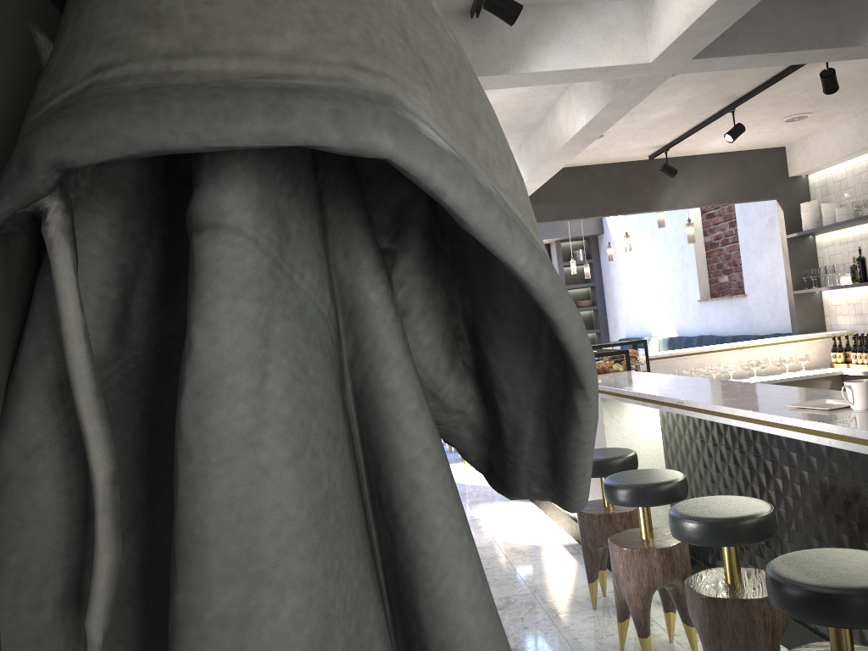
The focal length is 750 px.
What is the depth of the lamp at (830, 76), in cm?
446.3
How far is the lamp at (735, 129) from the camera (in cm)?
555.1
